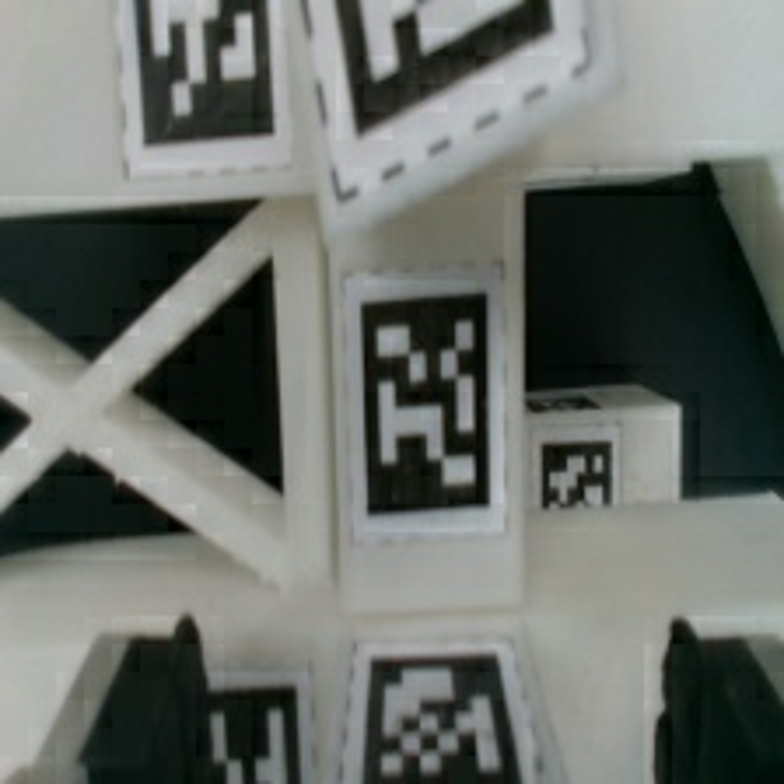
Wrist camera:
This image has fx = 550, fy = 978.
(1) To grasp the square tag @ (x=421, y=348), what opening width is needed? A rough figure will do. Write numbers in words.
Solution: twenty-four millimetres
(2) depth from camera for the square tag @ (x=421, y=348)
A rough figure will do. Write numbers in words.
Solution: eighty-seven millimetres
